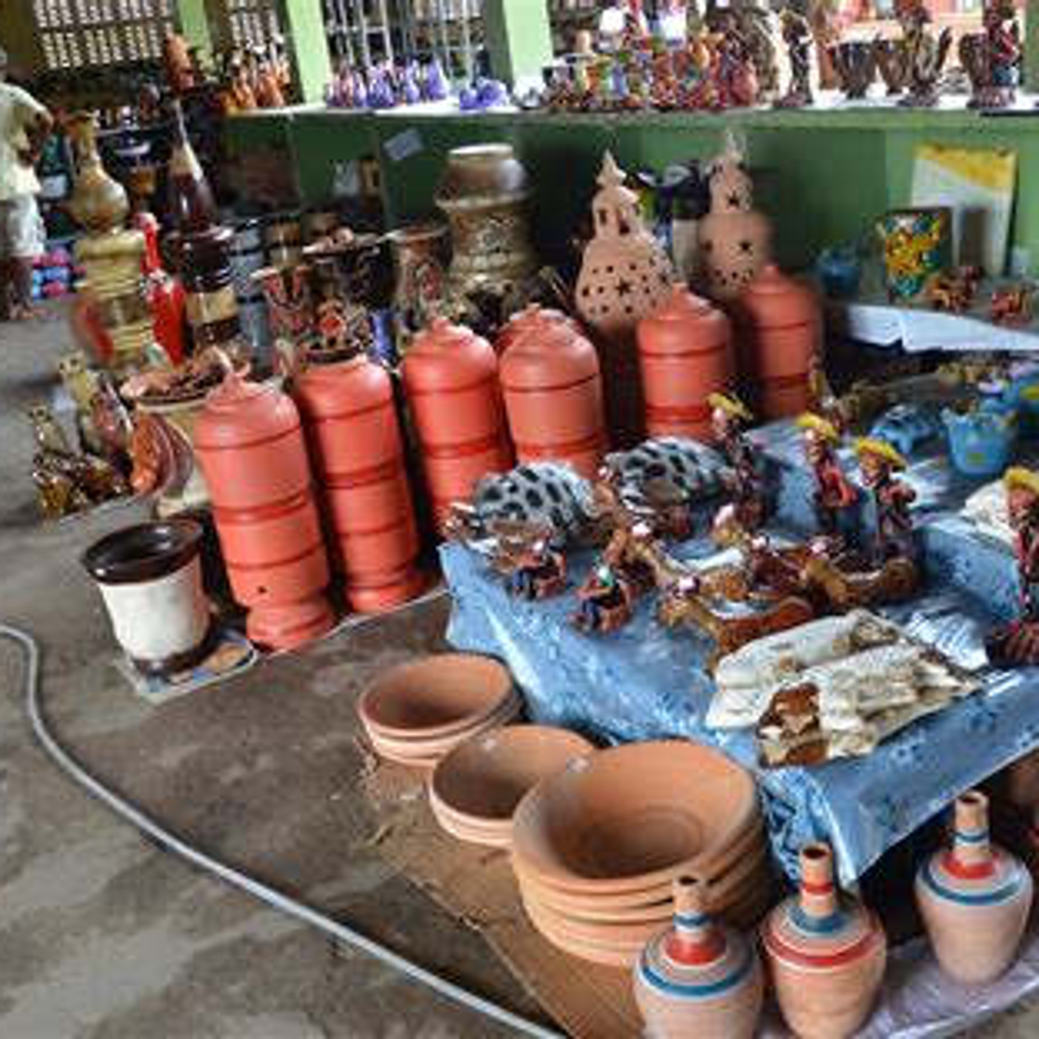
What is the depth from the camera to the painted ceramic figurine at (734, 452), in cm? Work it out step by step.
Edge pixels: (726, 392), (751, 531)
True size across the line of sight ≈ 32.1 cm
Size in pixels = √((751 - 726)² + (531 - 392)²) = 141 px
Focal length ≈ 1330 px
Depth = focal length × true size / size in pixels = 1330 × 32.1 / 141 = 302.8 cm
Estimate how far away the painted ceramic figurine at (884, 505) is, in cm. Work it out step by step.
Edge pixels: (878, 439), (902, 558)
True size across the line of sight ≈ 23.7 cm
Size in pixels = √((902 - 878)² + (558 - 439)²) = 121 px
Depth = focal length × true size / size in pixels = 1330 × 23.7 / 121 = 260.5 cm
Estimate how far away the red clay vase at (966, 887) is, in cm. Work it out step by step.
Edge pixels: (974, 789), (974, 984)
True size across the line of sight ≈ 29.5 cm
Size in pixels = 984 - 789 = 195 px
Depth = focal length × true size / size in pixels = 1330 × 29.5 / 195 = 201.2 cm
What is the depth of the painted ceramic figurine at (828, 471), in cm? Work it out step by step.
Edge pixels: (820, 415), (844, 546)
True size across the line of sight ≈ 27.9 cm
Size in pixels = √((844 - 820)² + (546 - 415)²) = 133 px
Depth = focal length × true size / size in pixels = 1330 × 27.9 / 133 = 279.0 cm
